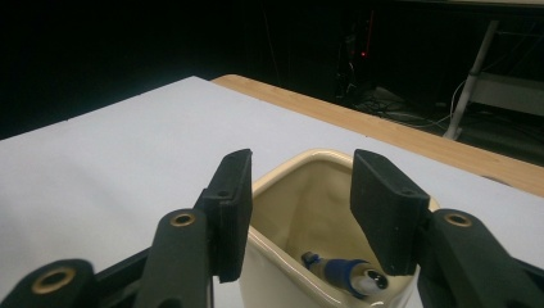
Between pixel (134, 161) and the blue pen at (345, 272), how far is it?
33.0 cm
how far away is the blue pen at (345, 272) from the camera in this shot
8.3 cm
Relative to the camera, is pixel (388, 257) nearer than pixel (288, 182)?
Yes
